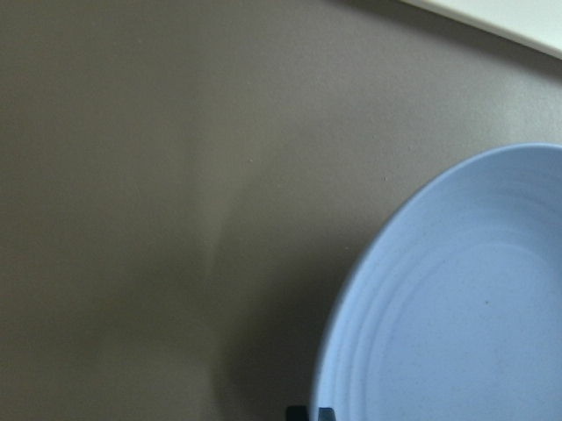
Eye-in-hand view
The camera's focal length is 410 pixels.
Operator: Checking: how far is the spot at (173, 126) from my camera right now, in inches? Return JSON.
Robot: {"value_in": 7.0}
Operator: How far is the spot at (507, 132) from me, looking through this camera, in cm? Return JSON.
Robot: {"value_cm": 25.0}
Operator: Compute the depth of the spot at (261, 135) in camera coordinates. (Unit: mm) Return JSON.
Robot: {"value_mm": 192}
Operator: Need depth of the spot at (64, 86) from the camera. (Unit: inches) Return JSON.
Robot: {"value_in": 6.4}
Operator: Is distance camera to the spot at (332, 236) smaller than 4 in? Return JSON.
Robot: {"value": false}
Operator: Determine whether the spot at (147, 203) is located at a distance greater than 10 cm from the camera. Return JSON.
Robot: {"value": true}
